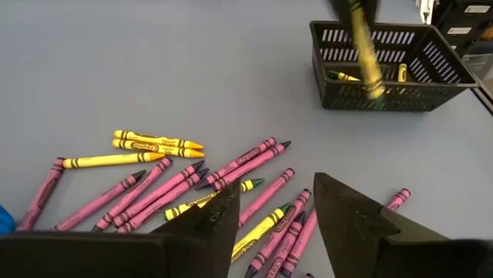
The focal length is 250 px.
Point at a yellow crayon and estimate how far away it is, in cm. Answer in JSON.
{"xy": [115, 159], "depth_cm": 23.6}
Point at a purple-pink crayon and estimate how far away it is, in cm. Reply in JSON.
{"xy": [47, 188], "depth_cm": 21.8}
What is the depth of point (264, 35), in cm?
37.2
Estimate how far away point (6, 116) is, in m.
0.270
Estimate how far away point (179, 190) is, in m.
0.220
